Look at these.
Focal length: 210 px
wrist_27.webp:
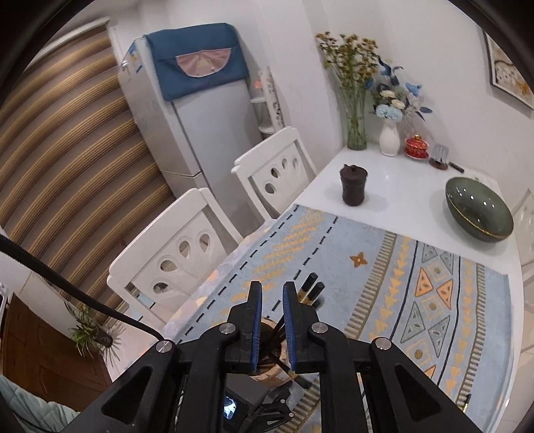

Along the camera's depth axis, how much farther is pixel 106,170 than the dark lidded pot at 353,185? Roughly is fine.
~538mm
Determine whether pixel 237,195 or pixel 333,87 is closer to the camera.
Pixel 333,87
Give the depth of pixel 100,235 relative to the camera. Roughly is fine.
~1139mm
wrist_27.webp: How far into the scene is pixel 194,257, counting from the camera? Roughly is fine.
~544mm
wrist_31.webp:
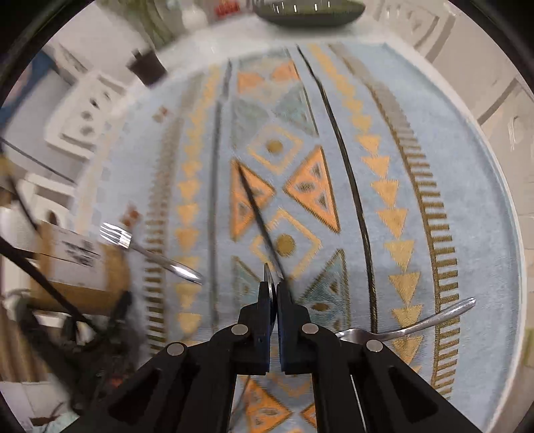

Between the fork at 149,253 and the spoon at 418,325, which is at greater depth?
The fork
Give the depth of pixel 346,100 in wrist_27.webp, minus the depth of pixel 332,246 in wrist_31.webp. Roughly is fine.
527mm
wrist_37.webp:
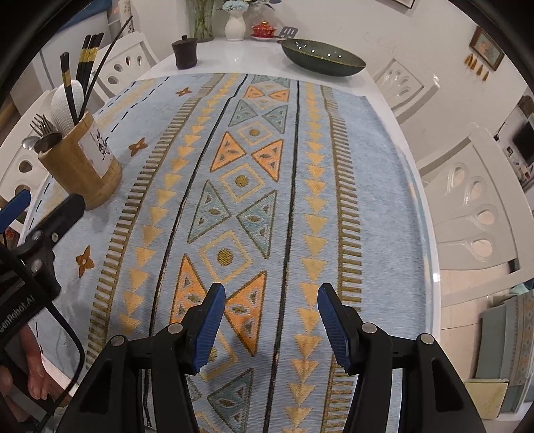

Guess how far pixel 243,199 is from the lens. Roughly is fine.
~238mm
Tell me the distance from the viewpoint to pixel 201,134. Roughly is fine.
~277mm
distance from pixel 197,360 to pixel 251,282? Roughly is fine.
~133mm
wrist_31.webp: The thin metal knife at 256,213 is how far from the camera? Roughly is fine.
~179mm
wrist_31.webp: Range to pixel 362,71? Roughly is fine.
~202mm
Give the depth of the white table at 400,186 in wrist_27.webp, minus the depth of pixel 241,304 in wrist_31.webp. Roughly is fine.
411mm
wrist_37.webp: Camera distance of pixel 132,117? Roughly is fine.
~299mm
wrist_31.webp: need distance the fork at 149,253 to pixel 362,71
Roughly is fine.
~372mm
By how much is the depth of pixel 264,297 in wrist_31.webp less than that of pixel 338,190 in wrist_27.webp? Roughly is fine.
524mm
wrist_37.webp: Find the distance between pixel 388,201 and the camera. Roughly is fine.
~253mm
